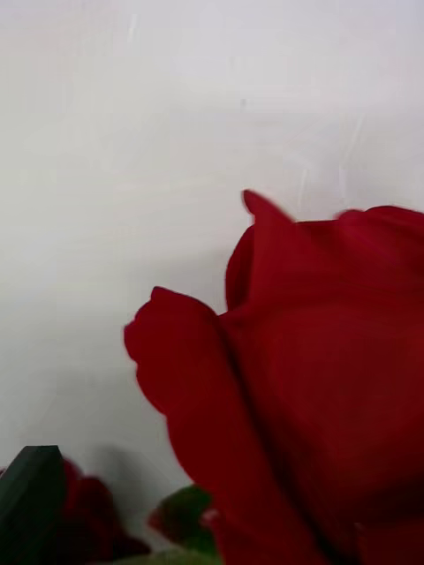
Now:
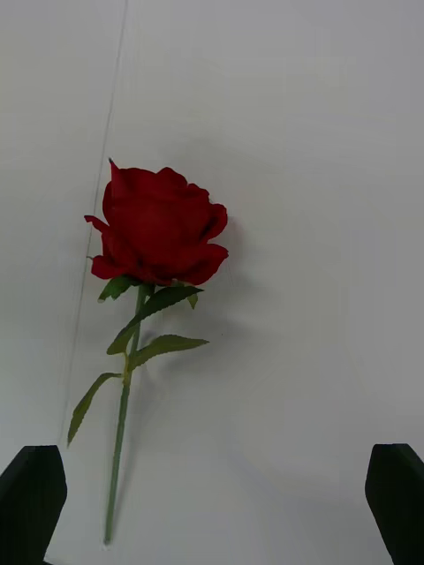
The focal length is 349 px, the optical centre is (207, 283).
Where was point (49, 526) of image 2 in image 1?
on the gripper
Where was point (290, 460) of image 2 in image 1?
out of view
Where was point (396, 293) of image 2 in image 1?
out of view
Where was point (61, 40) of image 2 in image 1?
out of view
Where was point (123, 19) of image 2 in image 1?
out of view
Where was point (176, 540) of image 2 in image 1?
out of view
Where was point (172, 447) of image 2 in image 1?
out of view
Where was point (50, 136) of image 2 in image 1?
out of view
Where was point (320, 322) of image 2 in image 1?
out of view
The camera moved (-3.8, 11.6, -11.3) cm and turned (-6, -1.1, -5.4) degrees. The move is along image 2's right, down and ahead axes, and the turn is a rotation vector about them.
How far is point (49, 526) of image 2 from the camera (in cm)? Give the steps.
In image 1: it moves with the camera, so can't triangulate
Depth by eye ≈ 8.4 cm
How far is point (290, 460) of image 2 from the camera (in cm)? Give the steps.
In image 1: out of view, so can't triangulate
Depth by eye ≈ 25.1 cm
